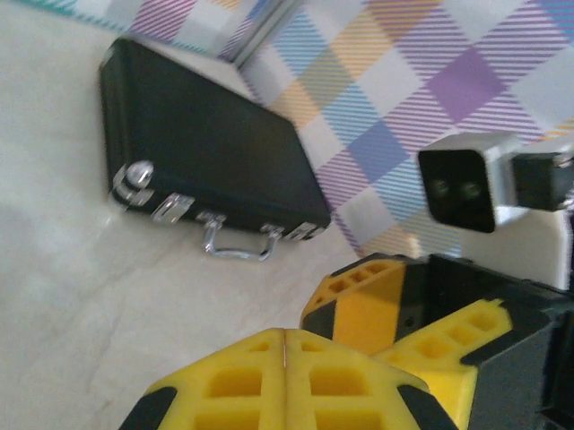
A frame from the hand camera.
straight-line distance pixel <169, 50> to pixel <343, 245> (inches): 18
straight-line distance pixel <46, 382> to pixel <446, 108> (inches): 25
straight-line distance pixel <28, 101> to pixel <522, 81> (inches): 26
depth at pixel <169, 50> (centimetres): 59
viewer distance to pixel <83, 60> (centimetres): 42
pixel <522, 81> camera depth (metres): 0.53
